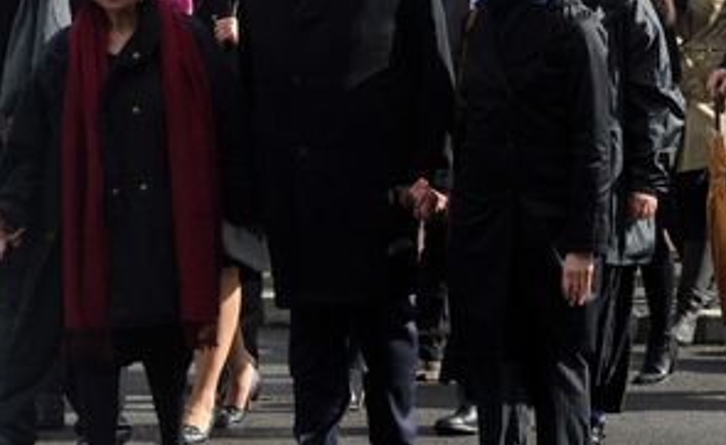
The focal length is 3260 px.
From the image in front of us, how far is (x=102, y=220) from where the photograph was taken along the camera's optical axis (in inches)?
368

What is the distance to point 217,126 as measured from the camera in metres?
9.54

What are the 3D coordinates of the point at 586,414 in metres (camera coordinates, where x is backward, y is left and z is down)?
(-9.46, -0.65, 0.55)

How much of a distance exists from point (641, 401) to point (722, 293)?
110 centimetres

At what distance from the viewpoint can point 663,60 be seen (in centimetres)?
1002

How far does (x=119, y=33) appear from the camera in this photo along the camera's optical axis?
9477 millimetres

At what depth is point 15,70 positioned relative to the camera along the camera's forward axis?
10.1m

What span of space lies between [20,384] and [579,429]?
5.73 ft

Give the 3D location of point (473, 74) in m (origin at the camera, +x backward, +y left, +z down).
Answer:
(-9.17, -0.31, -0.41)

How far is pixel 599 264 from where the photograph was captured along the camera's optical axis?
361 inches

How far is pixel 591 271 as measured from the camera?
9.06 m

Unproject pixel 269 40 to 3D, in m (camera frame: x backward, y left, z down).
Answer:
(-9.52, 0.27, -0.53)

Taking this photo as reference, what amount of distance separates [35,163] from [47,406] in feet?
5.82

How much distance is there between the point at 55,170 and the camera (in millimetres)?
9485

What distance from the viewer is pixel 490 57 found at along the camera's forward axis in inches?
360

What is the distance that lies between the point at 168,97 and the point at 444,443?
84.6 inches

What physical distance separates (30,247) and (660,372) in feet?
11.8
